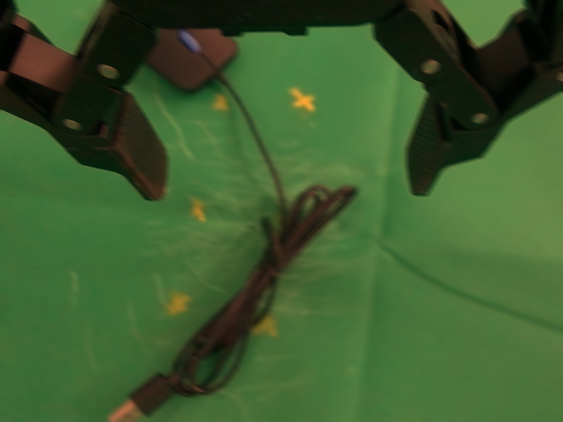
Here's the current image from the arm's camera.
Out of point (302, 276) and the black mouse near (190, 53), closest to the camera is point (302, 276).
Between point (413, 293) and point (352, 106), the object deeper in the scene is point (352, 106).
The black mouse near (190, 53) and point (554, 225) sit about 25.2cm from each other.
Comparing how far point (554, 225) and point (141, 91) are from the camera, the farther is point (141, 91).
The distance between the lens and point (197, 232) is 23.9cm.
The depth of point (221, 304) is 22.5cm.
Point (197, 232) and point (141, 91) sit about 11.6cm from each other.
